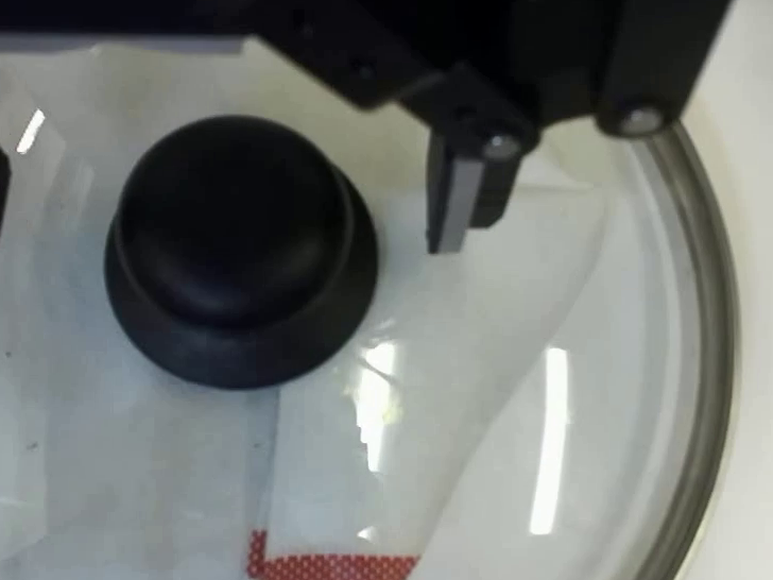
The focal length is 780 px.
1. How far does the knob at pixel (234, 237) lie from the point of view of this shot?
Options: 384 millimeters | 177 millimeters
177 millimeters
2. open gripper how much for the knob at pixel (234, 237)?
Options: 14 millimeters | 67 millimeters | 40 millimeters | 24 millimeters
67 millimeters
